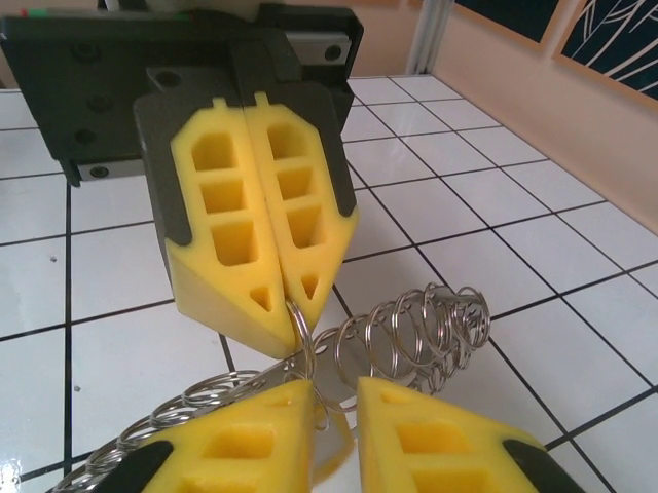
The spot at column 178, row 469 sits 5.8 centimetres from the camera.
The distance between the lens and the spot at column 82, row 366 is 26.8 centimetres.
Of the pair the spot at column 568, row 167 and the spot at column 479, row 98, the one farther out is the spot at column 479, row 98.
